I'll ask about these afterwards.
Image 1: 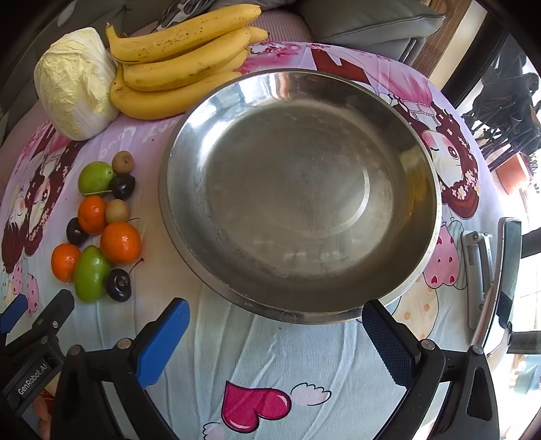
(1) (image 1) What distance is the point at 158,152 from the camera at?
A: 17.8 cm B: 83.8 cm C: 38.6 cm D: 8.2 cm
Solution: A
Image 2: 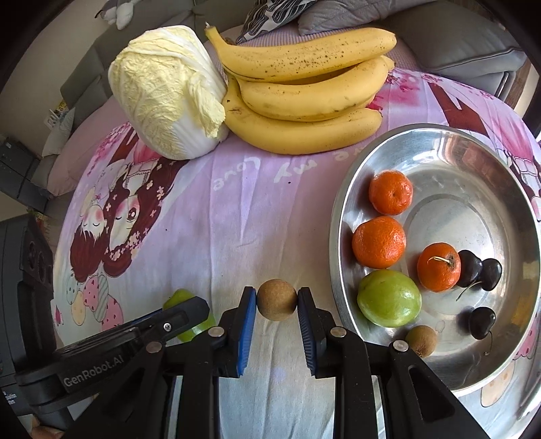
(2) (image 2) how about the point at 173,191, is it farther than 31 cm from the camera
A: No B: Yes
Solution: A
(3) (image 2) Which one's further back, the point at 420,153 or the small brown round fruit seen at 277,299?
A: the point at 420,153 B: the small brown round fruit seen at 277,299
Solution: A
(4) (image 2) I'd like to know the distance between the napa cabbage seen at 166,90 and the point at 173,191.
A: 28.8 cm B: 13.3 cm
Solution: B
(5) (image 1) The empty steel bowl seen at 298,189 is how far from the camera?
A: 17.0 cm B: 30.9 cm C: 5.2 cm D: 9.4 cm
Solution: A
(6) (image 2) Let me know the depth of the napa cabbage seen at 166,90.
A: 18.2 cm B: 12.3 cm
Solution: B
